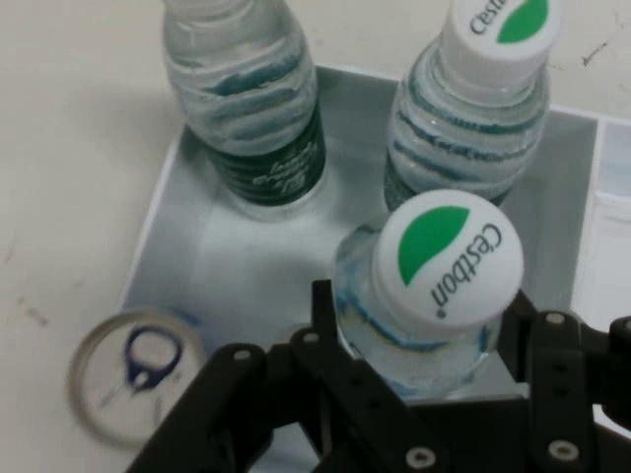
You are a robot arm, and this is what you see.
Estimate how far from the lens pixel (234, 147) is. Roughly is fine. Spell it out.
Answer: two hundred fifty-four millimetres
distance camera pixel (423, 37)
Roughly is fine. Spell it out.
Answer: three hundred ninety millimetres
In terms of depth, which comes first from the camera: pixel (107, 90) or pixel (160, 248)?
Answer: pixel (160, 248)
